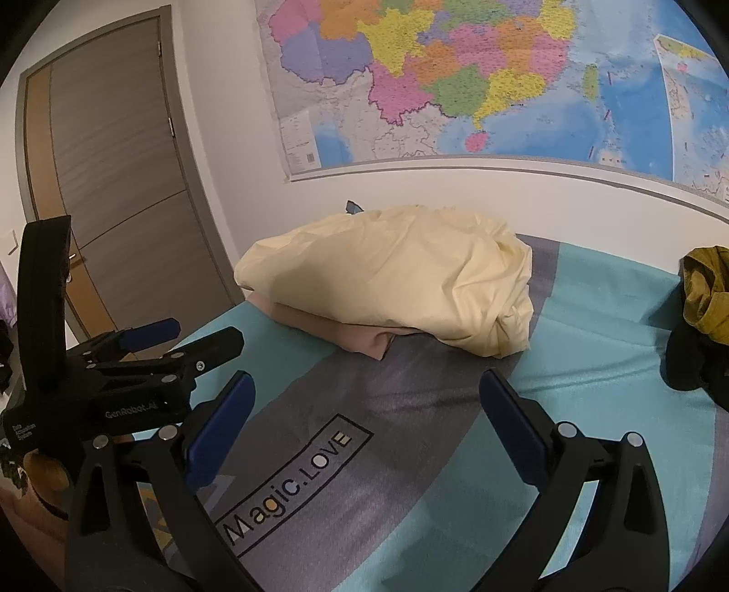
teal-and-grey bed sheet position in the image - (592,364)
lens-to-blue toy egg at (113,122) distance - Can't see any blue toy egg
